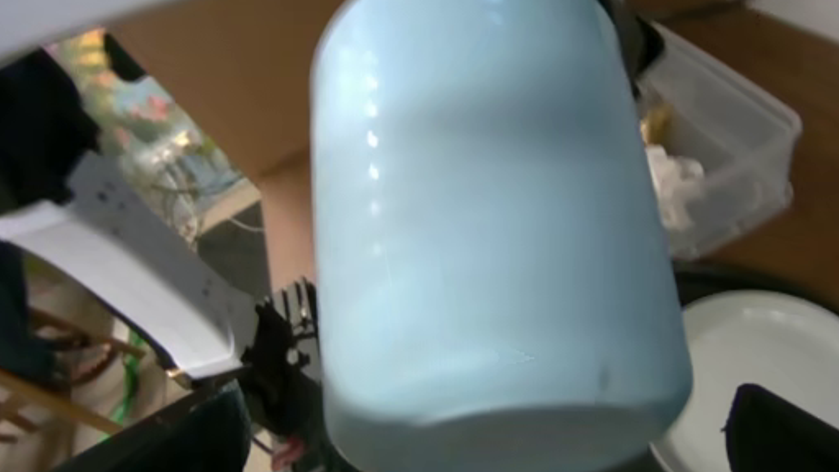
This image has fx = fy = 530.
* **the plate near (769, 340) horizontal offset from tool tip:** Right by 0.242 meters
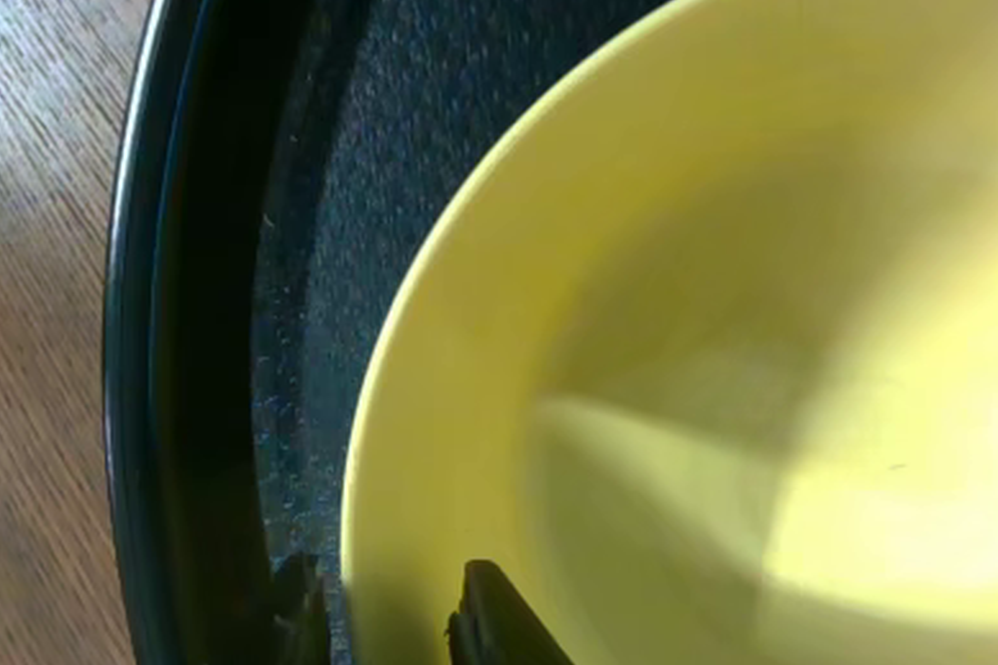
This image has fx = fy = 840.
* **the bowl near (788, 394) horizontal offset from tool tip:** Right by 0.053 meters
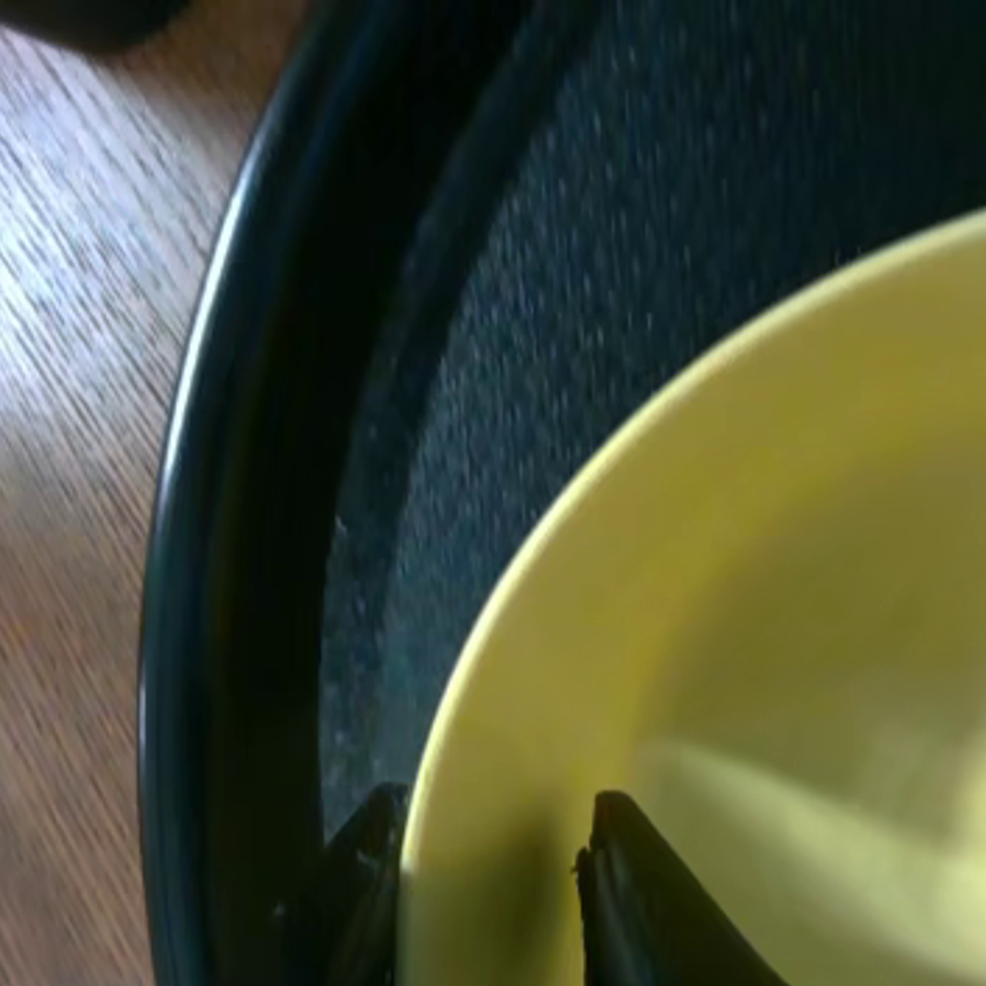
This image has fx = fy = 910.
* **the bowl near (939, 610) horizontal offset from tool tip:** Right by 0.050 meters
